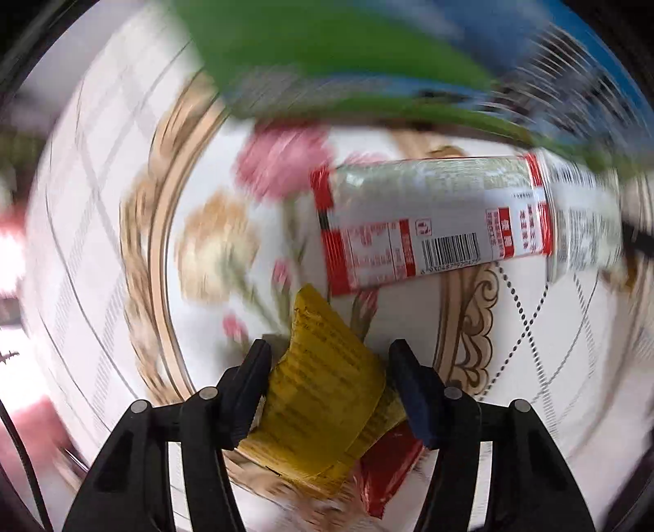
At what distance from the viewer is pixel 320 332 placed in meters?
0.090

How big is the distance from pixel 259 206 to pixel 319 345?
6.3 centimetres

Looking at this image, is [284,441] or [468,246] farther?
[468,246]

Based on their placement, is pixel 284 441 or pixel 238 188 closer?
pixel 284 441

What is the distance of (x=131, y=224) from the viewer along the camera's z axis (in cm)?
9.8

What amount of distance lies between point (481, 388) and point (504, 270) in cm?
6.3

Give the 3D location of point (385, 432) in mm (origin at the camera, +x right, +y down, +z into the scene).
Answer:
(25, 69, 94)

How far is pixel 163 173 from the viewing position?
0.100 metres

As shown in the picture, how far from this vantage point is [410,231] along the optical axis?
0.341ft

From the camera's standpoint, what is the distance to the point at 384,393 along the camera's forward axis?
95 mm

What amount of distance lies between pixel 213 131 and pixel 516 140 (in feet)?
0.516

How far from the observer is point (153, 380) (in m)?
0.102

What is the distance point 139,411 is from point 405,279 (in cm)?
11.3

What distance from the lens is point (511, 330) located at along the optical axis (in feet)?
0.342

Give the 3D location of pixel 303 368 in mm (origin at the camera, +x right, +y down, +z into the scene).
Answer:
(-9, 33, 86)

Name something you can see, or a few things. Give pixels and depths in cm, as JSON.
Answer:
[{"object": "glossy red packet", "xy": [388, 462], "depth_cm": 9.8}, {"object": "crinkled yellow packet", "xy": [323, 405], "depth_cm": 8.5}, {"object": "long white-and-red foil pack", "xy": [429, 221], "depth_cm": 10.3}]

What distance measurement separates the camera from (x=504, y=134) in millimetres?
88
